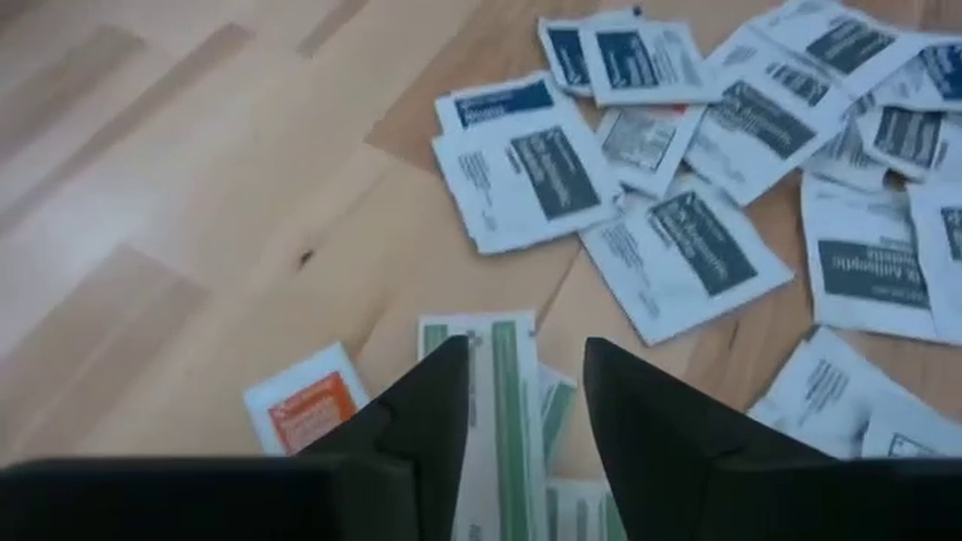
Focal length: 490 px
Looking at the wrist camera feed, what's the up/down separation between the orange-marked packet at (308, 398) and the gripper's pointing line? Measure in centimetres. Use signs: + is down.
2.7
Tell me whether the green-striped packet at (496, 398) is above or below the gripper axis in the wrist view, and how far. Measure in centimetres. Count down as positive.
2.8
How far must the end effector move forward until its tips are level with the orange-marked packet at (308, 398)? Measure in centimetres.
2.2
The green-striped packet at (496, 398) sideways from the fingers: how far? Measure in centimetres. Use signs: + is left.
0.6
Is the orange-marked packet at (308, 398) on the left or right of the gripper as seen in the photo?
left
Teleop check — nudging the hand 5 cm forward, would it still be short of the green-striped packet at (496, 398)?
No
